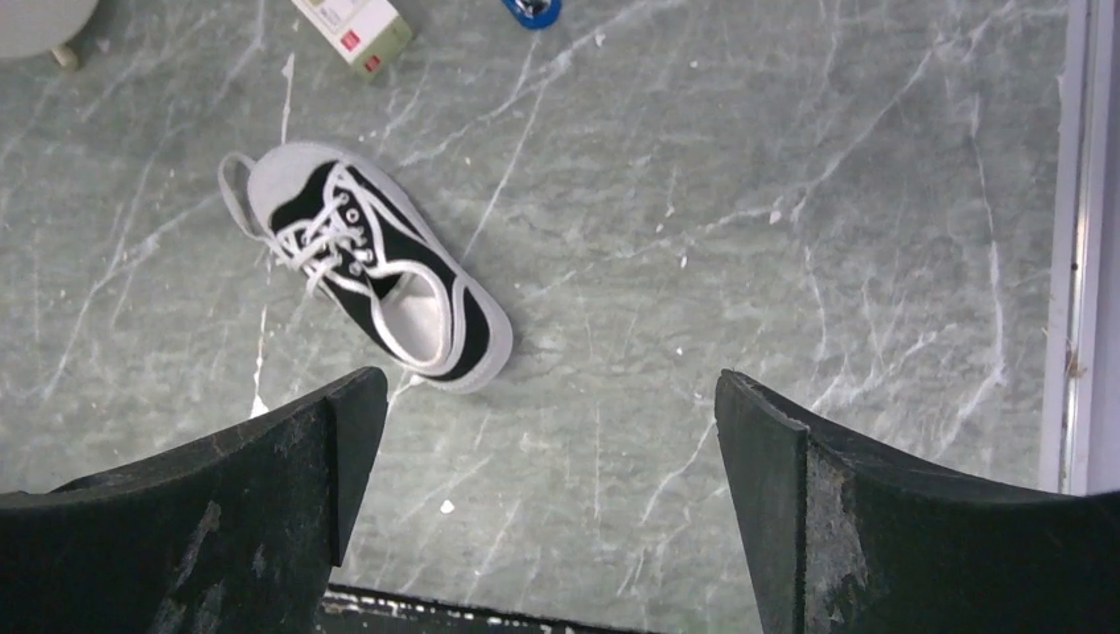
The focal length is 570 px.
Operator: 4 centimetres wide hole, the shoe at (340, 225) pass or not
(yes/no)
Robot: No
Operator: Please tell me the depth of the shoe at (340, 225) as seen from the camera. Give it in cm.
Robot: Roughly 41.6 centimetres
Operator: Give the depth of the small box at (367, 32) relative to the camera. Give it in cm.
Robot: Roughly 43.6 centimetres
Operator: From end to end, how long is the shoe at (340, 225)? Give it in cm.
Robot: Roughly 24.8 centimetres
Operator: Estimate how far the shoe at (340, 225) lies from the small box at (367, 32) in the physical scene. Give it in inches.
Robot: Roughly 6.0 inches
